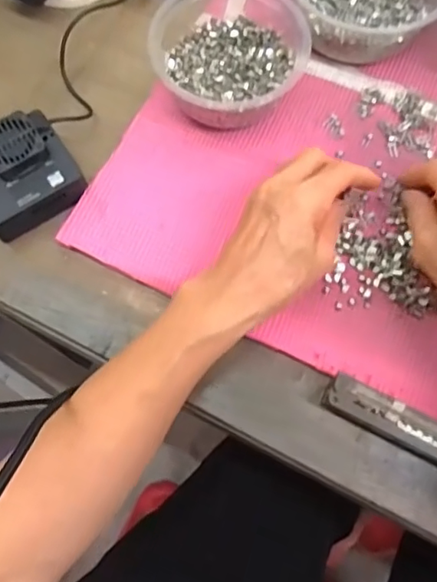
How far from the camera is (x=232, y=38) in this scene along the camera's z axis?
0.436m

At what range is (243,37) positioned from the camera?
43.2cm

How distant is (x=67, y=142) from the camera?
0.440 meters

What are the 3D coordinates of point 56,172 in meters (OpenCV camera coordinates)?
(-0.119, -0.087, 0.402)

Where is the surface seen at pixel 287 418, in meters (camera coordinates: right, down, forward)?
(0.047, 0.086, 0.393)

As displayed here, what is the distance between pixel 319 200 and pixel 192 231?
4.33 inches

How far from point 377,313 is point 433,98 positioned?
192 mm

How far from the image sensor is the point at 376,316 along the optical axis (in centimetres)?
39.8

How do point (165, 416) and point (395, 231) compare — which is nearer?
point (165, 416)

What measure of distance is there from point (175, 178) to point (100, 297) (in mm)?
106

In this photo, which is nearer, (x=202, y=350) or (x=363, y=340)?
(x=202, y=350)

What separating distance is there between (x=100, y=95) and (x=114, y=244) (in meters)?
0.141

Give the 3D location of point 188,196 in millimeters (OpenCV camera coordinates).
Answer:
(-23, -72, 422)

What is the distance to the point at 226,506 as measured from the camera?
609mm

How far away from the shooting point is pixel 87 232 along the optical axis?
411 mm

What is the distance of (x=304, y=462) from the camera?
387mm

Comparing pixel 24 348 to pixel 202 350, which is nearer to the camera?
pixel 202 350

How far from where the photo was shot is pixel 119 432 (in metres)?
0.336

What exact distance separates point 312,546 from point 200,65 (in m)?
0.472

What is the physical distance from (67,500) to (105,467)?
2.6 cm

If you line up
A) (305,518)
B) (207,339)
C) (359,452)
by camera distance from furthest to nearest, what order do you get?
(305,518) > (359,452) > (207,339)

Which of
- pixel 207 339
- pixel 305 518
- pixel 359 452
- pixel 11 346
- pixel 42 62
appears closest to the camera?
pixel 207 339

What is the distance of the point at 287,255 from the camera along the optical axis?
1.113ft
